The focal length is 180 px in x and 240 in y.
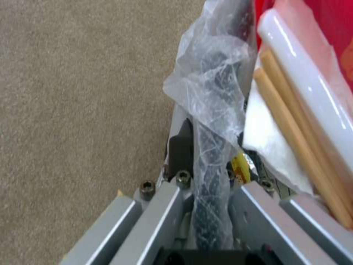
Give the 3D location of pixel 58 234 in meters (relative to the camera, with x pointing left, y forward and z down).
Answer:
(0.196, 0.294, 0.126)

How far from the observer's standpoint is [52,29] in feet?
1.174

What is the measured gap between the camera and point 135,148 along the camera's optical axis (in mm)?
360

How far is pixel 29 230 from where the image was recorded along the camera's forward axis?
28.5cm

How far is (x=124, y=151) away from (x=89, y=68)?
0.148 meters

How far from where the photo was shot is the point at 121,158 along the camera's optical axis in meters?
0.349

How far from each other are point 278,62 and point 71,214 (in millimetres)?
343

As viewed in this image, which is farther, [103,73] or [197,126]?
[103,73]

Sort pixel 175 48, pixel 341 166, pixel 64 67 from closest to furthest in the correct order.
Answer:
pixel 341 166 < pixel 64 67 < pixel 175 48

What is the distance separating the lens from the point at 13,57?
0.325m

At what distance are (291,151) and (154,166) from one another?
0.288 m

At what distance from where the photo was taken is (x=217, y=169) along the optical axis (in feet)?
0.335

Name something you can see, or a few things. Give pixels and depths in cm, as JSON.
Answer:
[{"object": "white tube", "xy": [309, 81], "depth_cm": 8.4}]

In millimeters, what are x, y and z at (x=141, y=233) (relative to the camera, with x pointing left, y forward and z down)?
(13, 67, 28)

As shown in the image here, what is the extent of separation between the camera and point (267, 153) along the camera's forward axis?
9.7cm

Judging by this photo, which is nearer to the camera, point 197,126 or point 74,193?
point 197,126

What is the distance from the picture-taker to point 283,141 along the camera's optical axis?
0.318 ft

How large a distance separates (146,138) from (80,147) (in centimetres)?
12.4
